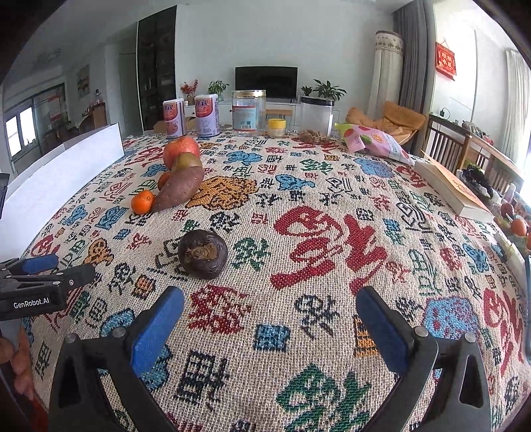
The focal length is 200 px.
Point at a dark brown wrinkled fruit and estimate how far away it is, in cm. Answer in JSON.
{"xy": [201, 251], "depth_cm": 15.6}
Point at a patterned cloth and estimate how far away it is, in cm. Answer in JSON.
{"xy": [269, 345], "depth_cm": 12.0}
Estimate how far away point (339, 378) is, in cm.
9.9
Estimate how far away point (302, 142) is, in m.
0.47
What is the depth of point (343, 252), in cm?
18.8
